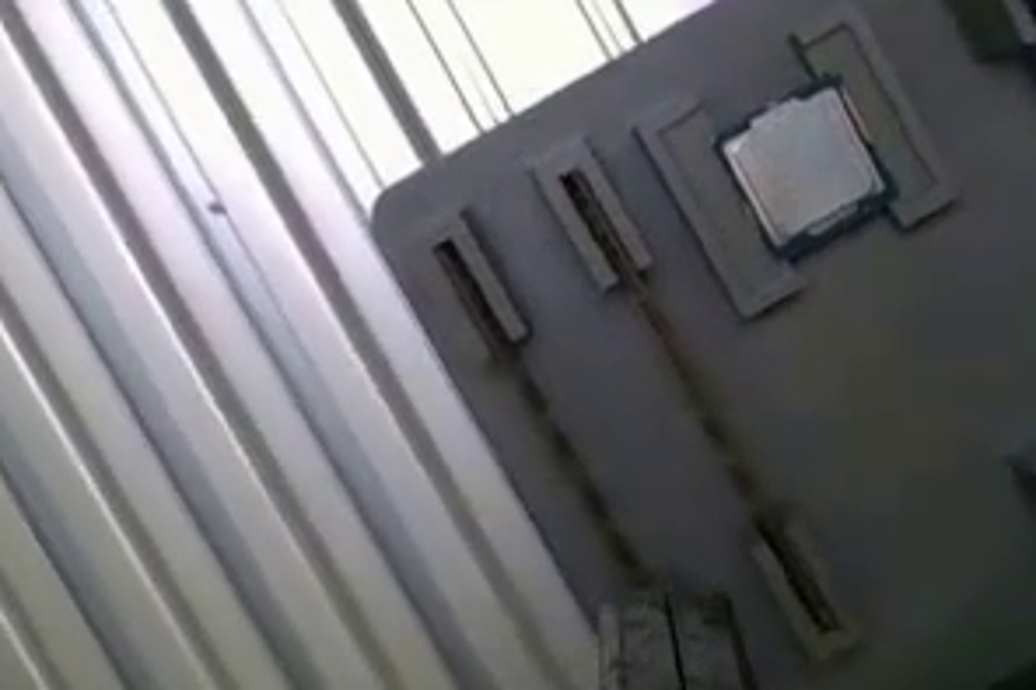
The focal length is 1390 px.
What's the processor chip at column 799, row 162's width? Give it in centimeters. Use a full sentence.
Measured across, the processor chip at column 799, row 162 comes to 3.3 cm.
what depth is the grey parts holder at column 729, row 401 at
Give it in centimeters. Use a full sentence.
In camera coordinates, the grey parts holder at column 729, row 401 has a depth of 36.5 cm.
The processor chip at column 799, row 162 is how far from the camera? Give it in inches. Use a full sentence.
From the lens, the processor chip at column 799, row 162 is about 13.8 in away.
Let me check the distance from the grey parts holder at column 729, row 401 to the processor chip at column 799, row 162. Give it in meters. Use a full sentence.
Measured point to point, the grey parts holder at column 729, row 401 and the processor chip at column 799, row 162 are 0.065 m apart.
